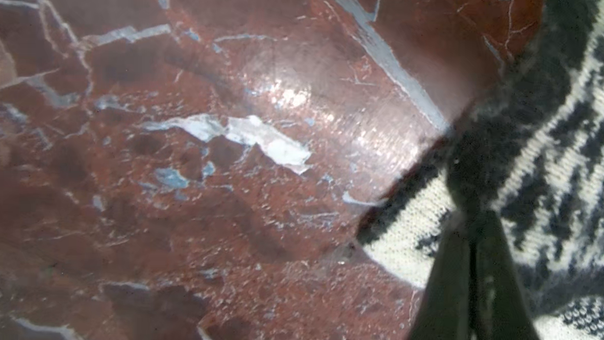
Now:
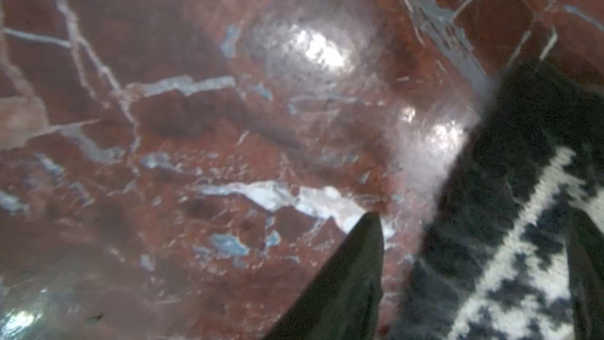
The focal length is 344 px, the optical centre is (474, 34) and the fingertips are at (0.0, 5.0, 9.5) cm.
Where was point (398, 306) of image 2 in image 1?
[324, 227]
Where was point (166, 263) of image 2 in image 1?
[115, 202]
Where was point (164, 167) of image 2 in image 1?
[114, 108]
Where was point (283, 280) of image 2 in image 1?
[221, 209]
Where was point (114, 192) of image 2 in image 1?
[70, 134]
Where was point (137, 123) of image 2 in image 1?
[91, 70]
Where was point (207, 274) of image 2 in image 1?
[153, 210]
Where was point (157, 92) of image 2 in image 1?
[107, 41]
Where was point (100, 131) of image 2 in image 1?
[60, 79]
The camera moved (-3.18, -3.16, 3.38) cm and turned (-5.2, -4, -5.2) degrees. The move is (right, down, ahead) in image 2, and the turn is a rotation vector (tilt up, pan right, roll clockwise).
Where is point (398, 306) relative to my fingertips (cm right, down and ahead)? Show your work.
In image 1: (324, 227)
Lens distortion: small
With the camera's turn undone = (324, 227) rotated by (5.2, 4, 5.2) degrees = (343, 171)
Parallax in y = 171 - 306 = -135 px
Pixels from centre = 171 - 34 = 137 px
Depth = (focal length · move down - pixels from centre · move ahead) / parallax = (344 · (-3.16) - 137 · 3.38) / (-135) = (-1087.04 - 463.06) / (-135) = -1550.1 / (-135) = 11.5 cm
Right of the camera ≈ -2.5 cm
Down from the camera ≈ 8.5 cm
From the fingertips = (right, down, depth) - fingertips = (-2.5, 8.5, 11.5) - (0.0, 5.0, 9.5) = (-2.5, 3.5, 2.0) cm
If I closed now, would that point be between the fingertips? no
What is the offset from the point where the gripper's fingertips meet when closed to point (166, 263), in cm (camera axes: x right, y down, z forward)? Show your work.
In image 1: (115, 202)
Lens distortion: small
With the camera's turn undone = (115, 202) rotated by (5.2, 4, 5.2) degrees = (162, 127)
Parallax in y = 127 - 263 = -136 px
Pixels from centre = 127 - 34 = 93 px
Depth = (focal length · move down - pixels from centre · move ahead) / parallax = (344 · (-3.16) - 93 · 3.38) / (-136) = (-1087.04 - 314.34) / (-136) = -1401.38 / (-136) = 10.3 cm
Right of the camera ≈ -9.3 cm
Down from the camera ≈ 6.4 cm
From the fingertips = (right, down, depth) - fingertips = (-9.3, 6.4, 10.3) - (0.0, 5.0, 9.5) = (-9.3, 1.4, 0.8) cm
If I closed now, would that point be between the fingertips? no
